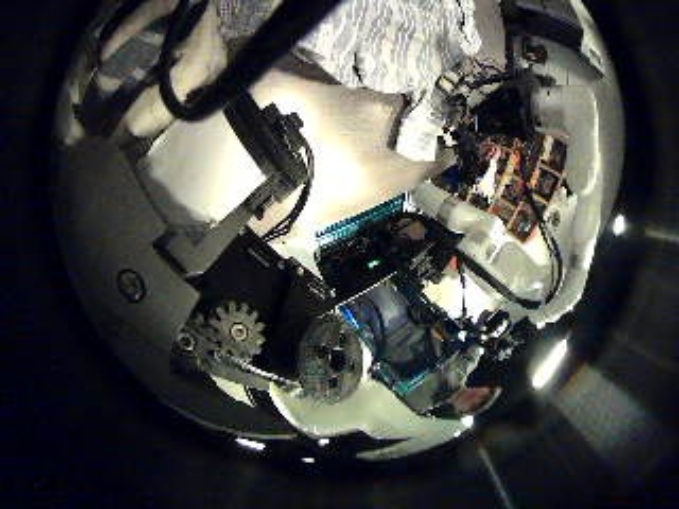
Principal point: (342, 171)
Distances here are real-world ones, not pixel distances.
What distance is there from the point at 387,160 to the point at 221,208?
0.277 m

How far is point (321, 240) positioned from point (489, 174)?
1.700 m

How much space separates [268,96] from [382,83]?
0.474 feet

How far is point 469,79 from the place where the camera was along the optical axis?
0.250 metres

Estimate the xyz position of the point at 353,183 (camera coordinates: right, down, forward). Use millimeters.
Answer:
(19, 20, 273)

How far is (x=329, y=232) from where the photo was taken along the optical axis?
43.0cm

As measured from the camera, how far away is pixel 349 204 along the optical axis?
29.0cm

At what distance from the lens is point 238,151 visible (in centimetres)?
16.7

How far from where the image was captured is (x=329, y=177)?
0.245m

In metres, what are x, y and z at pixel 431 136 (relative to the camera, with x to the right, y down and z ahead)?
(0.192, -0.075, 0.312)

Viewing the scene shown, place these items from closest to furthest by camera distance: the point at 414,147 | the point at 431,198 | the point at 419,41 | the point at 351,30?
the point at 351,30, the point at 419,41, the point at 414,147, the point at 431,198

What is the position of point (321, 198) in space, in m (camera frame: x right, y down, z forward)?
(-0.033, 0.043, 0.254)

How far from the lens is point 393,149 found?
286mm

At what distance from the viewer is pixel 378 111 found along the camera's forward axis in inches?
9.37

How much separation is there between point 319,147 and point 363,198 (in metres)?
0.140

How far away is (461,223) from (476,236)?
0.191ft

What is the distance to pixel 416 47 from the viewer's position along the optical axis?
7.58 inches

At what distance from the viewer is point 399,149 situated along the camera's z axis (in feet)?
0.914

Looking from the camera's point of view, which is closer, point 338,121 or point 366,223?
point 338,121

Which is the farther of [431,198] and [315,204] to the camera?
[431,198]

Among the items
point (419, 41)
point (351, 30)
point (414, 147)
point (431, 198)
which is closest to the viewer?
point (351, 30)

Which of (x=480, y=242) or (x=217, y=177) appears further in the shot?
(x=480, y=242)

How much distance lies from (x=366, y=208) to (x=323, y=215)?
0.305 feet
